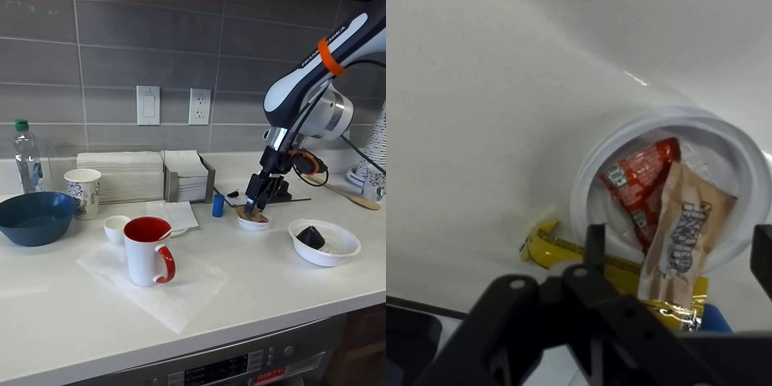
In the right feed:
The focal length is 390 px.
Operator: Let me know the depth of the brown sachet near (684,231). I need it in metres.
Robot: Approximately 0.17 metres.
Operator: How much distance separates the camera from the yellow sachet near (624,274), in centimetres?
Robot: Somewhere near 18 centimetres.
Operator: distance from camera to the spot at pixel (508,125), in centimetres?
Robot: It's about 17 centimetres away.
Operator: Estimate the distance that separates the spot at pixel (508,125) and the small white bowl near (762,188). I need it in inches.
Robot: Approximately 5 inches.
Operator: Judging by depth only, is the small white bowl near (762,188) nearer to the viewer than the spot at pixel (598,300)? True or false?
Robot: false
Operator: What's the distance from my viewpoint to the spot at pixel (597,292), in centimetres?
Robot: Depth: 11 centimetres.
